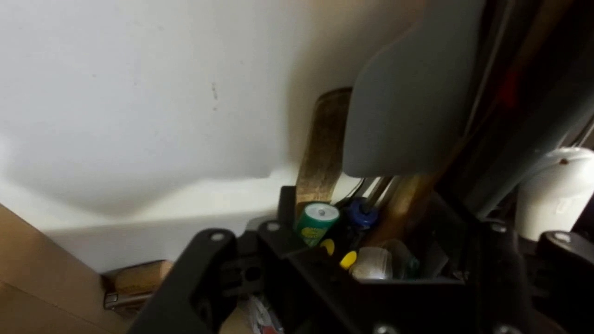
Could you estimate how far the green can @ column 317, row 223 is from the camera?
About 218 millimeters.
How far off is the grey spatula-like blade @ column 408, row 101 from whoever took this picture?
Around 140 millimeters.
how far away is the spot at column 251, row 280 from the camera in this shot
I'd estimate 117 millimeters.
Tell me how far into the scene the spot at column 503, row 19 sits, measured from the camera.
Roughly 111 millimeters.
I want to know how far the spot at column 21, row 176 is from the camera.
That's 174 millimeters.
